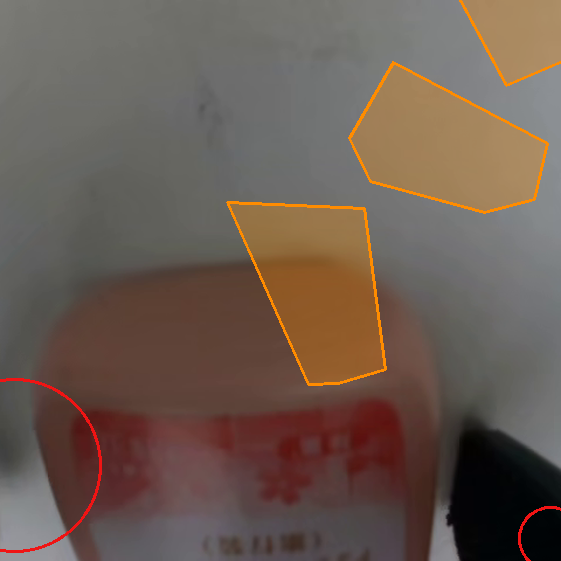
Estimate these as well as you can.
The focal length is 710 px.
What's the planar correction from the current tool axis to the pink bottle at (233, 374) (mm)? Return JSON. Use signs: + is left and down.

{"left_mm": -1, "down_mm": -27}

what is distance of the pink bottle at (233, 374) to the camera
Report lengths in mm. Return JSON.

{"value_mm": 97}

